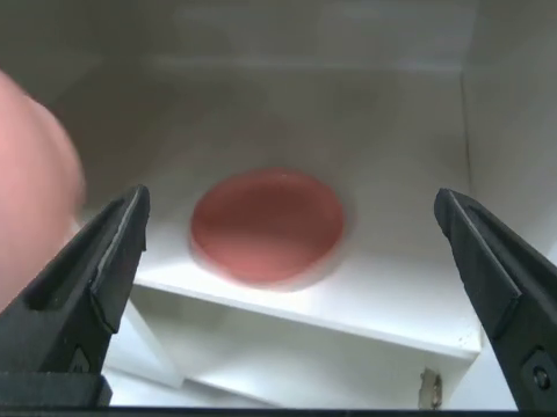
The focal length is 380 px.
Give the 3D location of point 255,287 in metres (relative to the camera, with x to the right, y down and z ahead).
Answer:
(-0.024, 0.085, 0.404)

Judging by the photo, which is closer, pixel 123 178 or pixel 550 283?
pixel 550 283

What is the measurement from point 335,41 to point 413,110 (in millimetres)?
187

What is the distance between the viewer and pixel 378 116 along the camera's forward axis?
2.052 ft

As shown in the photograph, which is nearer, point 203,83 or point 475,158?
point 475,158

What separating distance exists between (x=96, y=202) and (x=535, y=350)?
1.737 feet

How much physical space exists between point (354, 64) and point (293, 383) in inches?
22.27

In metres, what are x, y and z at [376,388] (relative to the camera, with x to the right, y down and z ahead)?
(0.148, 0.274, 0.574)

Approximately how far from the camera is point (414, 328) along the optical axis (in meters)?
0.37

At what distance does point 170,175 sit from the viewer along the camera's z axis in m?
0.56

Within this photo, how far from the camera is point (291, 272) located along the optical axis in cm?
40.5

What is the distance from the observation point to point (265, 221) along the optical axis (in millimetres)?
451

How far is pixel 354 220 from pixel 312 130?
0.21m

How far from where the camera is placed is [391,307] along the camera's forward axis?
0.39 metres

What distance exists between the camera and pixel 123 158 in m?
0.59

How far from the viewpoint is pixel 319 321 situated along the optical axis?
0.38 meters

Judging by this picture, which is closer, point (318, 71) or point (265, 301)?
point (265, 301)

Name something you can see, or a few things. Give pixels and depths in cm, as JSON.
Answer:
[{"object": "white shelf", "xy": [362, 302], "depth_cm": 39.2}, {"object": "red dish", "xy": [267, 226], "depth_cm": 44.6}]
